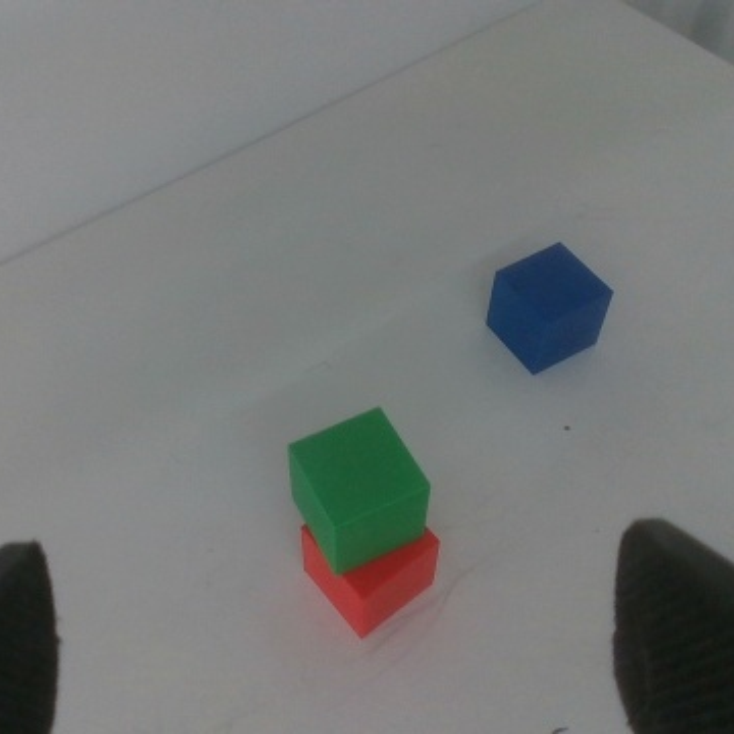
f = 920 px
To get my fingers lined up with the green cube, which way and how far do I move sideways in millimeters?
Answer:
Right 18 mm.
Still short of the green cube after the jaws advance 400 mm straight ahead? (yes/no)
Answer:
No.
